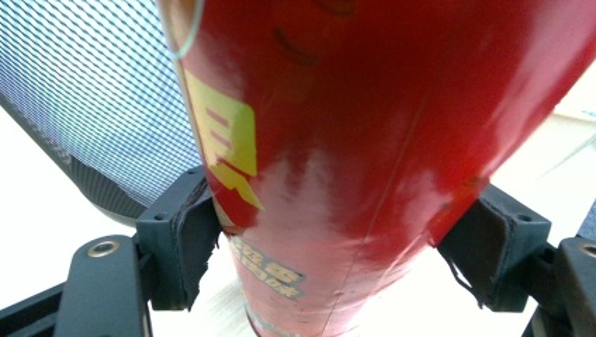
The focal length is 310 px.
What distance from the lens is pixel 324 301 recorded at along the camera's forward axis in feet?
0.276

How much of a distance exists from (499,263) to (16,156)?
37.9cm

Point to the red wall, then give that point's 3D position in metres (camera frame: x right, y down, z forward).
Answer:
(352, 162), at (0.008, -0.001, 0.045)

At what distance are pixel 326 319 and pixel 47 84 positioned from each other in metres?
0.170

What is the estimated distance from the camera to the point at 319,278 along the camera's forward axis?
0.074m

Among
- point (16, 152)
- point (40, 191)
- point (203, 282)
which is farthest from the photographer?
point (16, 152)

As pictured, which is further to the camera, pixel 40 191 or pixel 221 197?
pixel 40 191

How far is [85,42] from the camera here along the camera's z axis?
13.6cm

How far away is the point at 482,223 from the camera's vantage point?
7.7cm

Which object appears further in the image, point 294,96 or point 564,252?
point 564,252

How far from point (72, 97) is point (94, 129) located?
21 millimetres

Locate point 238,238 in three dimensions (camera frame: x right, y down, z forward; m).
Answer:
(-0.015, 0.017, 0.075)

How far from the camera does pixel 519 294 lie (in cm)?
7.4

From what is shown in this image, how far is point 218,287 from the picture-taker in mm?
217

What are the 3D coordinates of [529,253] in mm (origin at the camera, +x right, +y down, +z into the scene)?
(53, 20, 70)

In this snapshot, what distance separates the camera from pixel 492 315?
0.213 metres

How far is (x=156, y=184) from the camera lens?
212 mm

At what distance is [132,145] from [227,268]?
11.0 centimetres
